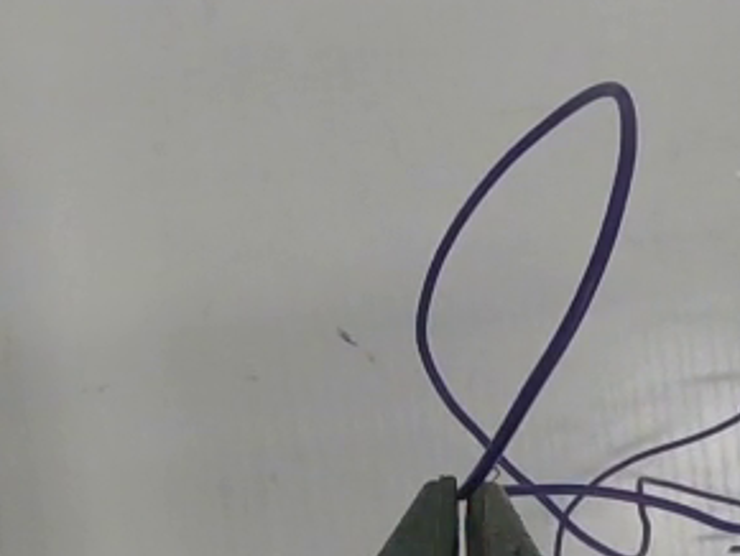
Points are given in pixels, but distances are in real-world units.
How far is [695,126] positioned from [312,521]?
176mm

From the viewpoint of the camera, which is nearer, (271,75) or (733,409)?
(733,409)

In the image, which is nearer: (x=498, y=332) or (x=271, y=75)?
(x=498, y=332)

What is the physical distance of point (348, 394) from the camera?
0.323 meters

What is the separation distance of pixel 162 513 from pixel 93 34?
16.4 centimetres

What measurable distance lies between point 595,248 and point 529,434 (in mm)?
63

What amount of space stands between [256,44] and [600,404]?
164 mm

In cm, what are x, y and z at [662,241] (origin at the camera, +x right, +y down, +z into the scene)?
(9.0, -1.1, 31.3)

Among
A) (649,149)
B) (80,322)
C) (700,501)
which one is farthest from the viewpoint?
(80,322)

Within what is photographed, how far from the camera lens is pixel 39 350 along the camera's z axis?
13.53 inches

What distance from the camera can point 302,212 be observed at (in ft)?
1.099

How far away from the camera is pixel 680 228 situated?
0.313 metres

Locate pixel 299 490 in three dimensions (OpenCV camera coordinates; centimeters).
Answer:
(-2.5, 6.9, 32.0)

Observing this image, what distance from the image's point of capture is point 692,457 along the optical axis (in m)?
0.300

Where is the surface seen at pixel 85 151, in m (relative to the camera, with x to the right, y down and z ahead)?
(-0.097, -0.041, 0.352)

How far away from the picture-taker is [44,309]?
0.346 meters

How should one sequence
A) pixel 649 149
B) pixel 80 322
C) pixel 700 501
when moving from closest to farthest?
pixel 700 501 → pixel 649 149 → pixel 80 322

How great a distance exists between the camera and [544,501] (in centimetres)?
30.6

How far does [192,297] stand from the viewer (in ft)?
1.106

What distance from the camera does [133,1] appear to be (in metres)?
0.358

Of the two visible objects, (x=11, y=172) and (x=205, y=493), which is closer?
(x=205, y=493)

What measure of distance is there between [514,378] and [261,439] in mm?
84

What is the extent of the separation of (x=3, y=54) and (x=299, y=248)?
0.408 feet
